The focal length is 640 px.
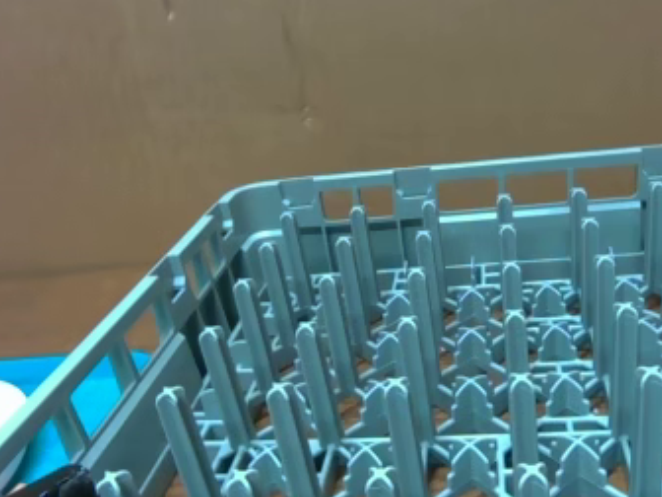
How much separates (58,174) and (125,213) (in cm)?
7.3

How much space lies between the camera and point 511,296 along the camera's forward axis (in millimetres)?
447

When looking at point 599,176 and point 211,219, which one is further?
point 599,176

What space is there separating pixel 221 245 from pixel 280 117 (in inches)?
6.48

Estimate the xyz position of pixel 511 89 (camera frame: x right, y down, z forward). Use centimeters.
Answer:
(15.9, -13.9, 55.1)

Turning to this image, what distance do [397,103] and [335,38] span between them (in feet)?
0.251

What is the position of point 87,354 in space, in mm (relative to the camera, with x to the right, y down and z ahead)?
(-118, 52, 326)

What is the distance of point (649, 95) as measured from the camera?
0.530 meters

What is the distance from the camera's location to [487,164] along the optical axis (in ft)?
1.581

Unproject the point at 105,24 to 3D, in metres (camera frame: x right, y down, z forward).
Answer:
(-0.197, -0.198, 0.596)

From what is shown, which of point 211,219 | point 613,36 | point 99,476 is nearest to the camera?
point 99,476

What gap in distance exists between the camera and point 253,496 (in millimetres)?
238

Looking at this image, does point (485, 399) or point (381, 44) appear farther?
point (381, 44)

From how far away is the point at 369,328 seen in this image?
0.472m

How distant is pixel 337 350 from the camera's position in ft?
1.332

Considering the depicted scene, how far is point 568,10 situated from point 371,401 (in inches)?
14.32

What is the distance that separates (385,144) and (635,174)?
0.730ft

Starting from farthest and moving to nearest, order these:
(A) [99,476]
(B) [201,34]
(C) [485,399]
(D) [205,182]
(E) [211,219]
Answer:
(D) [205,182] > (B) [201,34] > (E) [211,219] > (C) [485,399] > (A) [99,476]

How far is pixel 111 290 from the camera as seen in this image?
0.652 meters

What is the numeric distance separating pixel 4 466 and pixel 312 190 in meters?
0.310

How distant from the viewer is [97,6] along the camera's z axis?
1.938 ft

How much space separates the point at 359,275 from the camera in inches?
19.32

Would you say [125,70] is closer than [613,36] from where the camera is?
No
